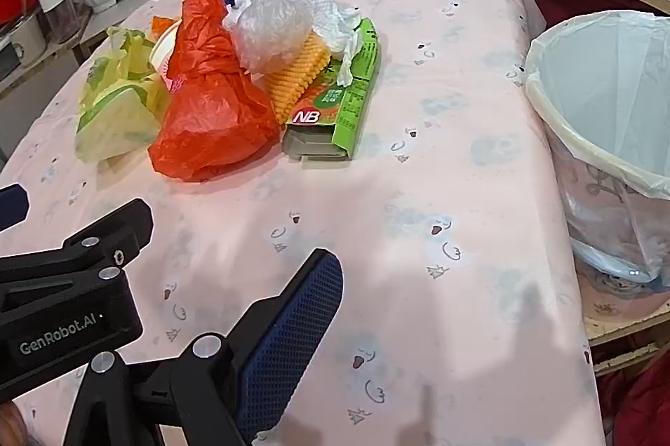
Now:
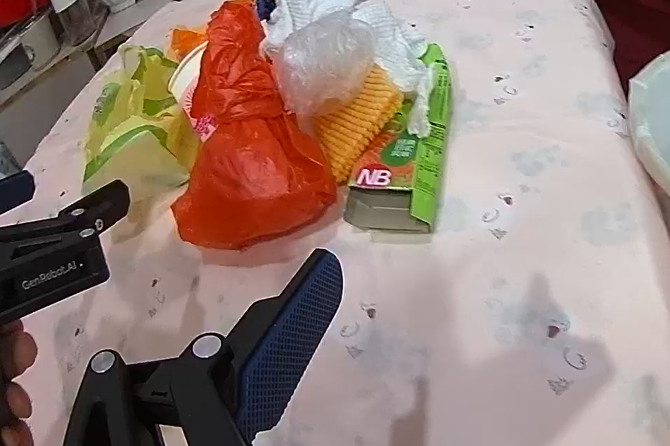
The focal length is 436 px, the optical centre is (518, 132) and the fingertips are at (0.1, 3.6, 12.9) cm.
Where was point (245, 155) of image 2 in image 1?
[206, 97]
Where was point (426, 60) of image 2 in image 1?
[357, 30]
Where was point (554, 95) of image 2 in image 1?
[465, 55]
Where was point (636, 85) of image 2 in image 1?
[536, 44]
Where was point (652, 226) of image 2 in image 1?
[533, 151]
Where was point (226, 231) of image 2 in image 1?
[190, 161]
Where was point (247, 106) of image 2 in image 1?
[210, 64]
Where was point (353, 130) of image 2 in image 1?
[292, 82]
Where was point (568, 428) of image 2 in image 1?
[441, 307]
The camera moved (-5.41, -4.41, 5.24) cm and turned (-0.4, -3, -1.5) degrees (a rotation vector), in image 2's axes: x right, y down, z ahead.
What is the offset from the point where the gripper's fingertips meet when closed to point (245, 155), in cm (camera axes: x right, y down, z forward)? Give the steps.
In image 1: (206, 97)
Lens distortion: too large to triangulate
Depth by eye ≈ 20.7 cm
Right of the camera ≈ -15.2 cm
Down from the camera ≈ 1.3 cm
From the fingertips = (right, down, depth) - fingertips = (-15.2, 1.3, 20.7) - (0.1, 3.6, 12.9) = (-15.3, -2.3, 7.8) cm
Between the fingers? no
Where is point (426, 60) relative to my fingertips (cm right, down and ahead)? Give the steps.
In image 1: (357, 30)
Lens distortion: too large to triangulate
Depth by eye ≈ 33.3 cm
Right of the camera ≈ -7.3 cm
Down from the camera ≈ -5.6 cm
From the fingertips = (right, down, depth) - fingertips = (-7.3, -5.6, 33.3) - (0.1, 3.6, 12.9) = (-7.4, -9.2, 20.4) cm
Between the fingers? no
